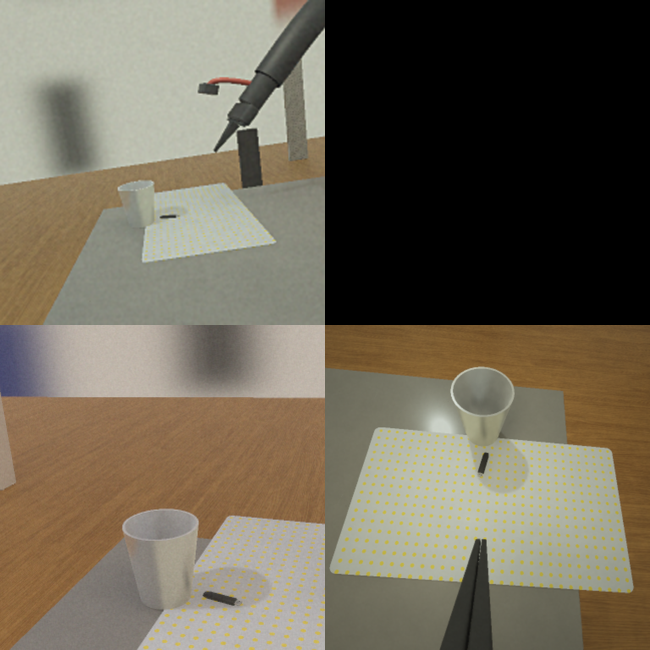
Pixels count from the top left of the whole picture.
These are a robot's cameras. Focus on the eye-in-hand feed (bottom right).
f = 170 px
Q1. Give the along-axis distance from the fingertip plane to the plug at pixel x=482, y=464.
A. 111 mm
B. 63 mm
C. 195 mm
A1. C

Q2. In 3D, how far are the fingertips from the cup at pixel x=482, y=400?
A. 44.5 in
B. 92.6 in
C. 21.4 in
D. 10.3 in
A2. D

